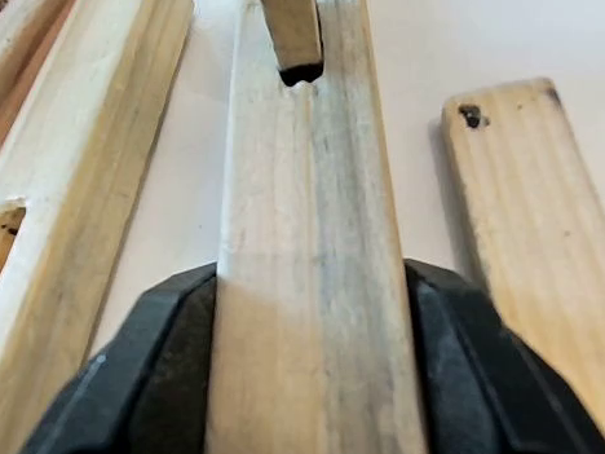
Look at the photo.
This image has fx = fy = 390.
| range offset the spot at (286, 38) behind the spot at (304, 295) (millimetres) | 21 |
| the spot at (317, 100)–the leg near (310, 340) distance (millimetres) | 61 |
| measured depth of the leg near (310, 340) (millimetres) | 76 |
| more distant: the spot at (136, 73) or the spot at (317, 98) | spot at (136, 73) |
| the spot at (603, 409) depth estimate (millimetres) | 71 |
